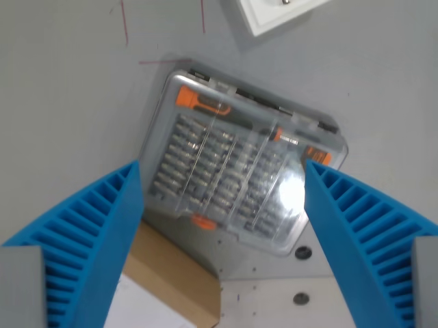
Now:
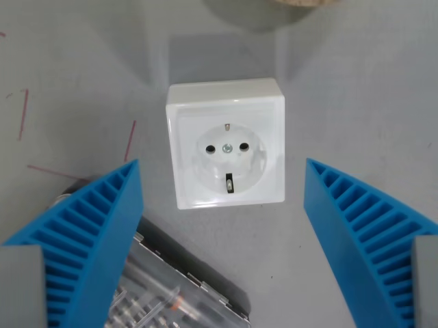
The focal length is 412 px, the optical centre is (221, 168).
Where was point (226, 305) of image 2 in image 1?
[318, 126]
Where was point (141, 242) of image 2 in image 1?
[236, 92]
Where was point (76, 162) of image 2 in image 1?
[170, 47]
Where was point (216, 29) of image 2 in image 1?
out of view
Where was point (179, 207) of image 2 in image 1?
[254, 33]
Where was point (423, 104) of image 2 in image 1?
out of view
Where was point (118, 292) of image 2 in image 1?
[232, 138]
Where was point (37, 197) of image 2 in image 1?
[152, 86]
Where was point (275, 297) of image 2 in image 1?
[357, 113]
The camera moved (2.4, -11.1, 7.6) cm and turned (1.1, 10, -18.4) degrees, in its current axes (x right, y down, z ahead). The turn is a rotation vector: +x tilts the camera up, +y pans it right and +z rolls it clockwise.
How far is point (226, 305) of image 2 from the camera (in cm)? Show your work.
Same point in image 1: (318, 126)
Lens distortion: small
With the camera's turn undone = (318, 126) rotated by (-1.1, -10, 18.4) degrees = (252, 155)
Parallax in y = 155 - 305 = -150 px
Pixels from centre = 155 - 168 = -13 px
Depth = (focal length * move down - pixels from centre * move ahead) / parallax = (412 * (-11.1) - (-13) * 7.6) / (-150) = (-4573.2 - (-98.8)) / (-150) = -4474.4 / (-150) = 29.8 cm
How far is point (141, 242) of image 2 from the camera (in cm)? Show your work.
Same point in image 1: (236, 92)
Lens distortion: small
With the camera's turn undone = (236, 92) rotated by (-1.1, -10, 18.4) degrees = (187, 97)
Parallax in y = 97 - 242 = -145 px
Pixels from centre = 97 - 168 = -71 px
Depth = (focal length * move down - pixels from centre * move ahead) / parallax = (412 * (-11.1) - (-71) * 7.6) / (-145) = (-4573.2 - (-539.6)) / (-145) = -4033.6 / (-145) = 27.8 cm
